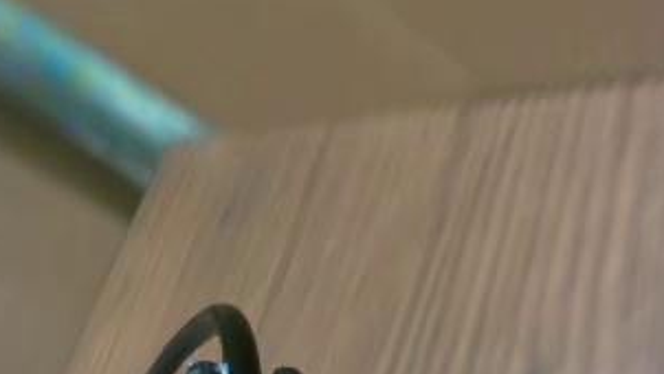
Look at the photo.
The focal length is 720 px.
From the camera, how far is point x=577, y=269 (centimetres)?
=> 26.2
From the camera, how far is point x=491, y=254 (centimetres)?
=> 28.9
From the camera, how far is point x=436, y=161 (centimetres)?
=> 33.1
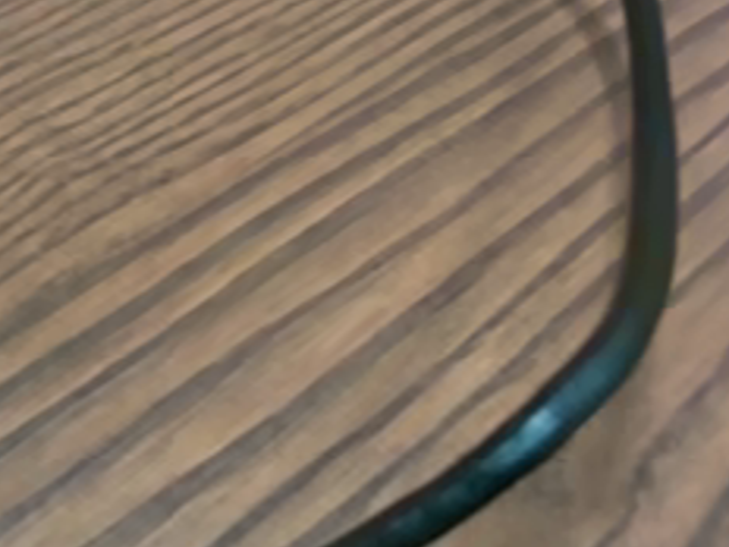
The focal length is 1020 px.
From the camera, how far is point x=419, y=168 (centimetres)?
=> 14.7
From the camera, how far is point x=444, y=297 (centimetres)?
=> 13.2
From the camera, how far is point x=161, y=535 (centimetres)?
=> 10.4
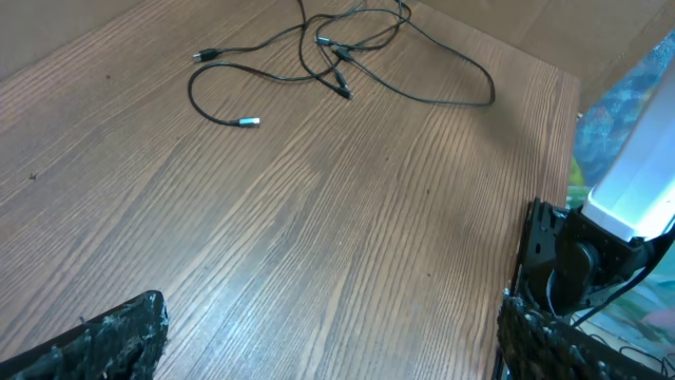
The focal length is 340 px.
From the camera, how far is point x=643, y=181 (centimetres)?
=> 28.7
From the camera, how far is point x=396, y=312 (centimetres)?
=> 41.1
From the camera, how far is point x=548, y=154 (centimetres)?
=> 60.3
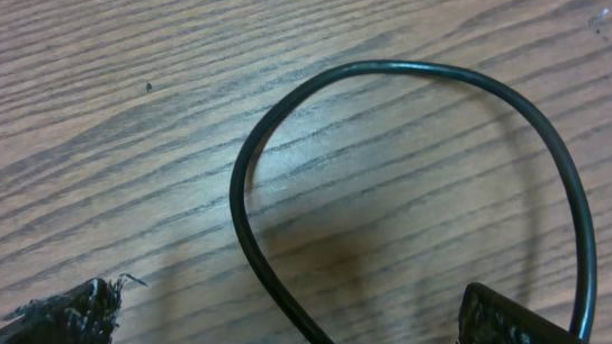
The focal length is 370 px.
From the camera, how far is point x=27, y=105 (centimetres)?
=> 14.7
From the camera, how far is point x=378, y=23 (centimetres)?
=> 15.4
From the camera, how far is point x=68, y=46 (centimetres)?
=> 15.0
